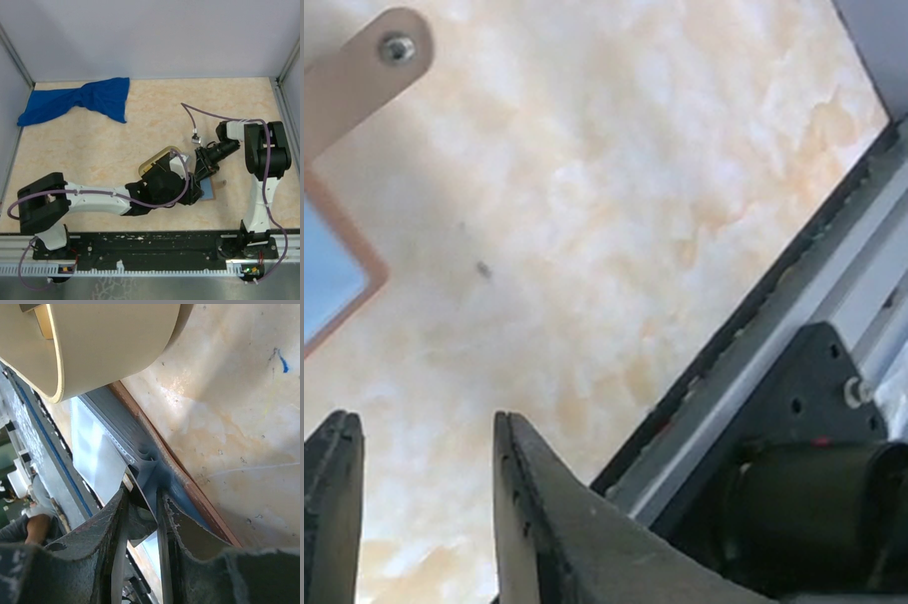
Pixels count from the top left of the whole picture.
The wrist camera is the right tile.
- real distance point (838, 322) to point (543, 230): 17.9 centimeters
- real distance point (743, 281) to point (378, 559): 20.9 centimeters
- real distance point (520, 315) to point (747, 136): 16.4 centimeters
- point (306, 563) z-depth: 8.3 centimeters
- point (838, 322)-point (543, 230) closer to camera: point (543, 230)
